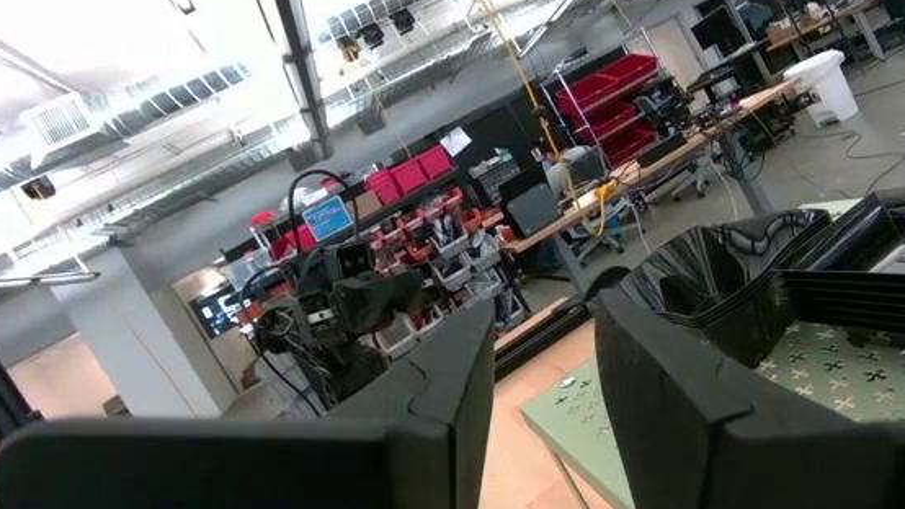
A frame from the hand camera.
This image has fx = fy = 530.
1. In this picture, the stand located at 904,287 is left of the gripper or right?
Right, I think.
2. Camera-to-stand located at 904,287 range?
Estimated at 0.158 metres.
